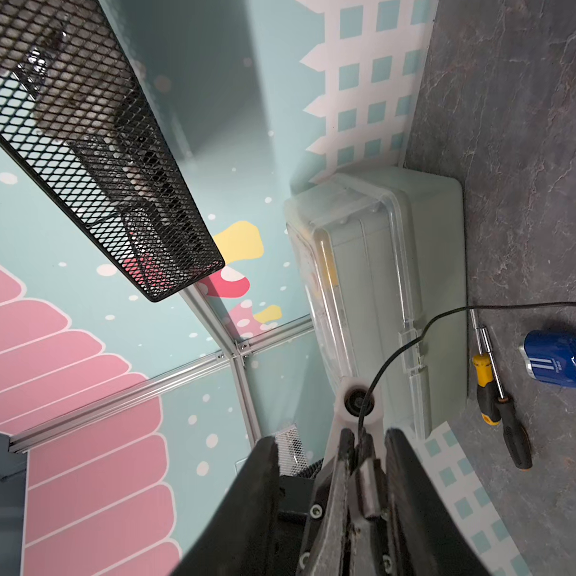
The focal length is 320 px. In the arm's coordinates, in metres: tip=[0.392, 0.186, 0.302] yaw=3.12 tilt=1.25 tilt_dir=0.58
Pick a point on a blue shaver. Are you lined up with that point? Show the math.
Blue shaver: at (555, 353)
Where the gripper would land if lowered vertically: right of the picture
Error right in the picture ~ -0.012 m
Error up in the picture ~ -0.220 m
Picture right, in the arm's axes = (cos(yaw), sin(yaw)) = (cos(3.12), sin(3.12)) = (-1.000, 0.022)
Picture up, in the arm's axes = (-sin(yaw), cos(yaw)) = (-0.022, -1.000)
Move = error right * picture right + error up * picture up = -0.012 * (-1.000, 0.022) + (-0.220) * (-0.022, -1.000) = (0.017, 0.220) m
Target = tip + move = (0.392, 0.186) + (0.017, 0.220) = (0.409, 0.406) m
Distance to move = sqrt(0.017**2 + 0.220**2) = 0.221 m
Lined up (within 0.02 m)? 0.221 >= 0.02, so no
